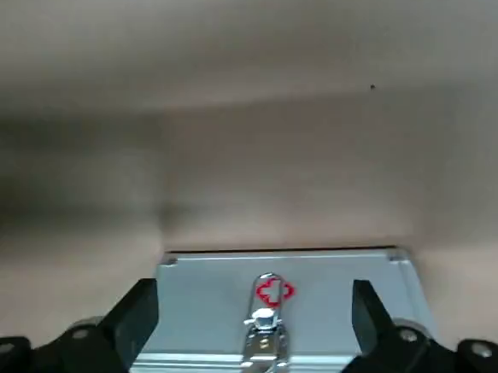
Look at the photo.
- For a straight-on approach to the metal clasp, what lateral and vertical repositioning does the gripper need first?
- Jog 0.001 metres right and 0.076 metres down.
